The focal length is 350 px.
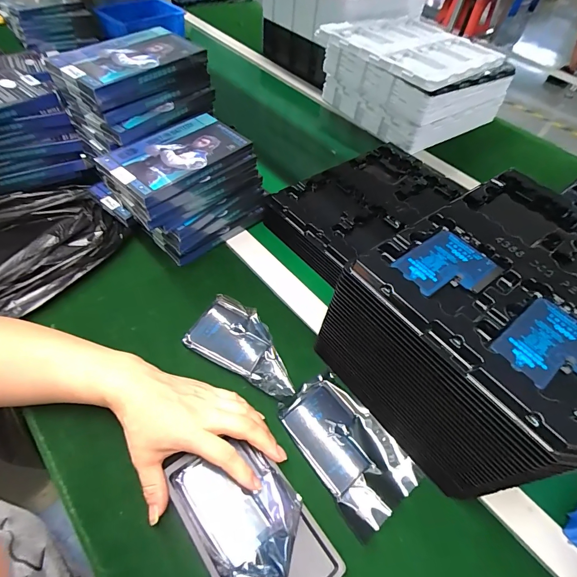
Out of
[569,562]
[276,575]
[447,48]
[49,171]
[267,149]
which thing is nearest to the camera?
[276,575]

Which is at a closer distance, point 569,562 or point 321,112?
point 569,562

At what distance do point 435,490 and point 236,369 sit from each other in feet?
0.778

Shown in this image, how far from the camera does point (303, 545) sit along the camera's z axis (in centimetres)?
31.1

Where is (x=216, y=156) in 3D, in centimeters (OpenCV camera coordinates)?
(-8.9, -16.3, 43.7)

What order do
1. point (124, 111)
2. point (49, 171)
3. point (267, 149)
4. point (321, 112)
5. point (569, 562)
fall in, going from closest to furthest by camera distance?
point (569, 562) < point (124, 111) < point (49, 171) < point (321, 112) < point (267, 149)

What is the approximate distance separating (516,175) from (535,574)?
0.413m

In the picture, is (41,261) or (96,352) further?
(41,261)

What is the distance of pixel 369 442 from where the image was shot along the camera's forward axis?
14.59 inches

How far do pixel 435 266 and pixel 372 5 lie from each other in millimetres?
771

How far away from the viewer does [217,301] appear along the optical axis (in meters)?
0.461

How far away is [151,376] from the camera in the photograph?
34.5cm

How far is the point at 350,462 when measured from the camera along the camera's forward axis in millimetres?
354

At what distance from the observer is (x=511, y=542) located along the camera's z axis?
32.6cm

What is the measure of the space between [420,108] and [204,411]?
2.091ft

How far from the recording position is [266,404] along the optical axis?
38.2 cm

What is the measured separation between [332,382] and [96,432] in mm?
249

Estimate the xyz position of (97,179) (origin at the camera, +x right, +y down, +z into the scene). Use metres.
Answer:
(-0.294, -0.168, 0.545)

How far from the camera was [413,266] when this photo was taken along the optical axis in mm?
318

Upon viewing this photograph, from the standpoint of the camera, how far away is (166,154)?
0.423m

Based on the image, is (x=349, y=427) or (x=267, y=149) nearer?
(x=349, y=427)

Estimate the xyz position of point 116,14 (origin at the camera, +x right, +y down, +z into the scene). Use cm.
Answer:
(-51.5, -82.1, 105.5)

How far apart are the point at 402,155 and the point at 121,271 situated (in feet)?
1.658
